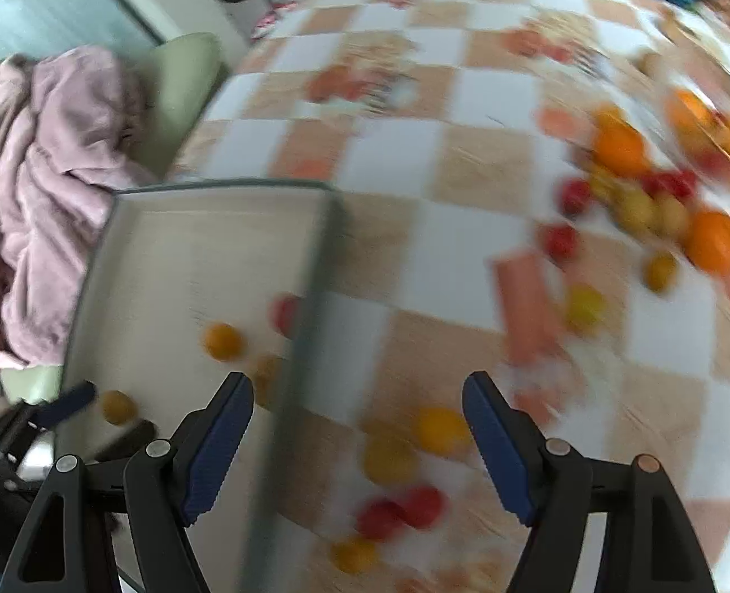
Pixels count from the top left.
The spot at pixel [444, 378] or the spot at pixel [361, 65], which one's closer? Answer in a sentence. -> Pretty sure it's the spot at pixel [444, 378].
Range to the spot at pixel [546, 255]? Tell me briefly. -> 16.3 centimeters or so.
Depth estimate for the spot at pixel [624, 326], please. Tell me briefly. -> Around 14.0 centimeters.
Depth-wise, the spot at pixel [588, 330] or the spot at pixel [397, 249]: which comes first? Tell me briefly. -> Looks like the spot at pixel [588, 330].
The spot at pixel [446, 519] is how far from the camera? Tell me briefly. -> Depth: 13.9 centimeters.
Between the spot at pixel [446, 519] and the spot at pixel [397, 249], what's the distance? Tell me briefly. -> 14.5 centimeters
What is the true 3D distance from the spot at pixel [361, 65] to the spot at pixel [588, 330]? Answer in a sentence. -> I'd say 26.4 centimeters.
